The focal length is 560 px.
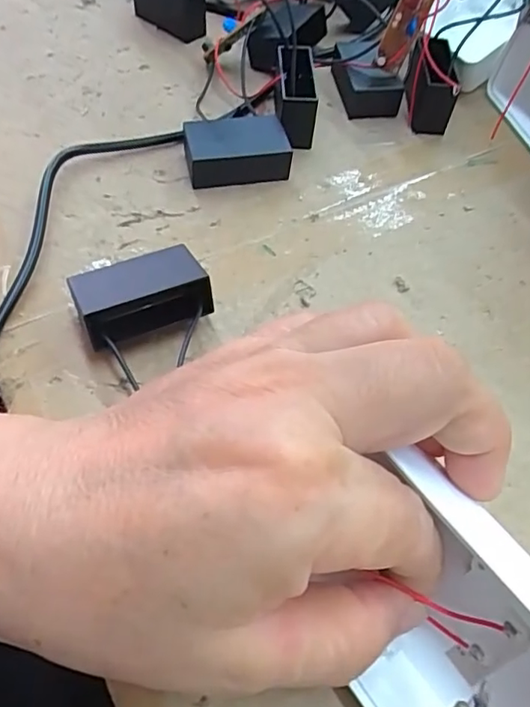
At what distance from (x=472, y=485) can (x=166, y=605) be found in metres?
0.085

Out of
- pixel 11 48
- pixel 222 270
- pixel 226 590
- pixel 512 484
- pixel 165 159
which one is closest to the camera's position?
pixel 226 590

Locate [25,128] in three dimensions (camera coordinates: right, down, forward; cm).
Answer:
(-12.2, -11.4, 27.8)

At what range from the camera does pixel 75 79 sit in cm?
30.9

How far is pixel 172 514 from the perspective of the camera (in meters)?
0.107

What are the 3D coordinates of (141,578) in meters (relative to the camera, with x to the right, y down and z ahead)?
(-0.023, 0.043, 0.107)

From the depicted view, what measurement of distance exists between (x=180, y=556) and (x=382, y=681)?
85mm

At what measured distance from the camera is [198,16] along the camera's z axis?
0.351 metres

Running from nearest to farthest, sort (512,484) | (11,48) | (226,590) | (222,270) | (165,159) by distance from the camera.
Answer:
1. (226,590)
2. (512,484)
3. (222,270)
4. (165,159)
5. (11,48)

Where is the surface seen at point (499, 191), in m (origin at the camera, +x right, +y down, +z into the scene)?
(0.118, -0.082, 0.281)

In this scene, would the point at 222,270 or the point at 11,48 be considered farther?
the point at 11,48

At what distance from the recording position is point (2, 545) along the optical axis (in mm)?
116

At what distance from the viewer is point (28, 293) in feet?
0.737

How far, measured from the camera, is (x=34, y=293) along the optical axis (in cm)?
22.5

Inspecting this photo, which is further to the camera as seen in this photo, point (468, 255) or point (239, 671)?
point (468, 255)

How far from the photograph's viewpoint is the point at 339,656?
0.127 metres

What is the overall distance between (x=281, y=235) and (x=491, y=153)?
5.23 inches

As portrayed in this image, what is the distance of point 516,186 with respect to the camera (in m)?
0.283

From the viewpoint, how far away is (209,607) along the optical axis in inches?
4.21

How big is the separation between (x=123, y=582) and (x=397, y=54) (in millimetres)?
292

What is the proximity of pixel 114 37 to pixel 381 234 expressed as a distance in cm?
21.5

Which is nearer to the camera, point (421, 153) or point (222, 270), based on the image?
point (222, 270)

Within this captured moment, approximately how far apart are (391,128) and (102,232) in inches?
6.70
